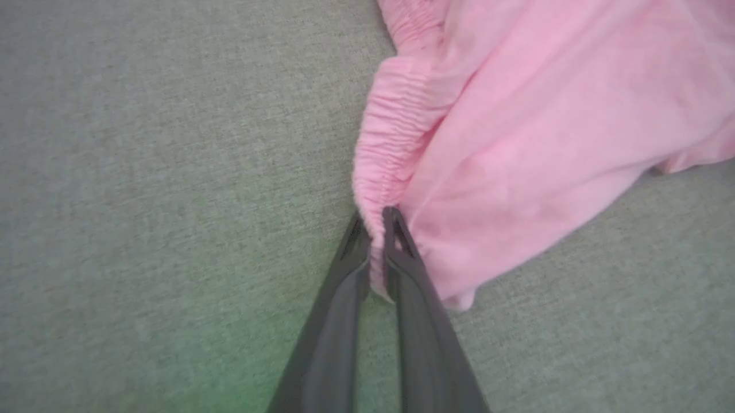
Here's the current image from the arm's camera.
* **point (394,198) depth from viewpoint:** 10.5 cm
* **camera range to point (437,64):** 11.1 cm
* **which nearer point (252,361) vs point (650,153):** point (252,361)
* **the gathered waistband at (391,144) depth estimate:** 10.8 cm
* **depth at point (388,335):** 9.1 cm
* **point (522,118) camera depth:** 10.9 cm
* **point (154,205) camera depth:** 10.0 cm
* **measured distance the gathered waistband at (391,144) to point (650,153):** 10.6 cm
